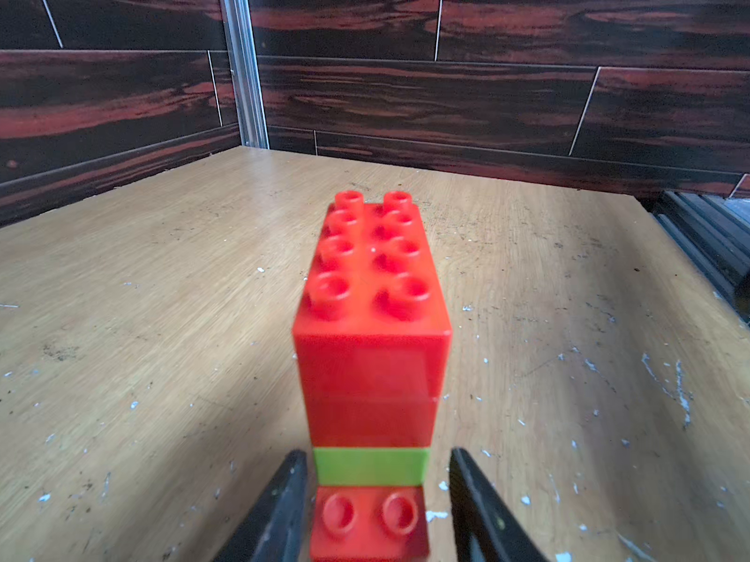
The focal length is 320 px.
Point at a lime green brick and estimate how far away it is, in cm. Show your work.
Position in the image: (370, 467)
Edges: (316, 466), (426, 467)
Apparent size = sqrt((426 - 316)^2 + (467 - 466)^2) = 110 px
Real size: about 2.9 cm
Distance = focal length * real size / apparent size = 320 * 2.9 / 110 = 8.4 cm
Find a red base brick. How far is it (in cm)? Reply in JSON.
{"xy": [368, 526], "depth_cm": 8.3}
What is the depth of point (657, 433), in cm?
17.2
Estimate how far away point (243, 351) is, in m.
0.209
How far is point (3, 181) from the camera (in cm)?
33.1
